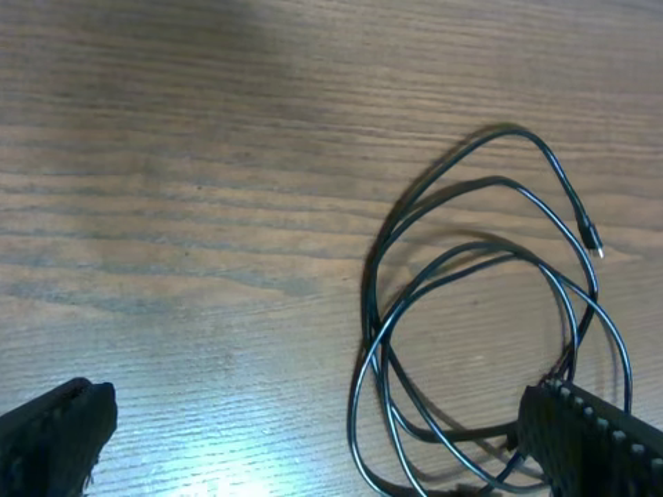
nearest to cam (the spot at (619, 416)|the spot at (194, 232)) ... The spot at (619, 416).
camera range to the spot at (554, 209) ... 32.0 centimetres.
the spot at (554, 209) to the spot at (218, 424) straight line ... 26.3 centimetres.
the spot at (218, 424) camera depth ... 23.5 centimetres.
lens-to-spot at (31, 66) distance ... 20.6 centimetres.
